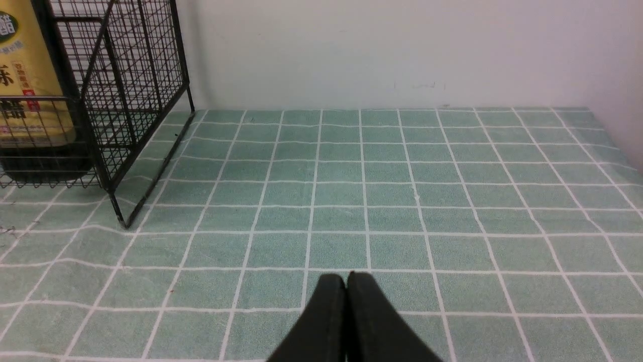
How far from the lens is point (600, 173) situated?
1.472 feet

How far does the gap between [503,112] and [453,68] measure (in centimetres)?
8.4

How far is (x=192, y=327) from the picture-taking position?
30.6 centimetres

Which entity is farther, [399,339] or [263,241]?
[263,241]

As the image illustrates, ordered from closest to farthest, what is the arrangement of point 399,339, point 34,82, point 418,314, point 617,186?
point 399,339 → point 418,314 → point 34,82 → point 617,186

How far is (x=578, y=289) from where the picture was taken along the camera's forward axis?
0.328 m

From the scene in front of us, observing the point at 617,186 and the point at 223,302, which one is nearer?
the point at 223,302

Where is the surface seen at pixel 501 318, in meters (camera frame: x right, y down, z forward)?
(0.115, 0.087, 0.309)

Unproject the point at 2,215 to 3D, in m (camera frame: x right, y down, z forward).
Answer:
(-0.294, 0.023, 0.408)

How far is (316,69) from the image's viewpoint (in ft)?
1.825

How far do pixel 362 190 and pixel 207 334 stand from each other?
0.196 metres

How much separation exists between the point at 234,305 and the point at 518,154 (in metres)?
0.332

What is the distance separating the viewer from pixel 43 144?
0.407 meters

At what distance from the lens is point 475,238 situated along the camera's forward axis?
375 millimetres

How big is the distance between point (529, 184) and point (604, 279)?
0.124 m

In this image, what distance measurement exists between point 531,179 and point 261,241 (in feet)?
0.869

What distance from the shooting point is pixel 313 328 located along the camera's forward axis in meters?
0.087

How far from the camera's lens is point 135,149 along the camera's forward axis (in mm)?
414

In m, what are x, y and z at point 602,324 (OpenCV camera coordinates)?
(0.180, 0.089, 0.303)

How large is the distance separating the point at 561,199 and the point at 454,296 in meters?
0.166

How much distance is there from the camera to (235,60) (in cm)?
55.3

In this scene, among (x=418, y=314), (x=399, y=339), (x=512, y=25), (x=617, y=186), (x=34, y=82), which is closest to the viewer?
(x=399, y=339)

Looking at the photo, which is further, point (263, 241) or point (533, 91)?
point (533, 91)
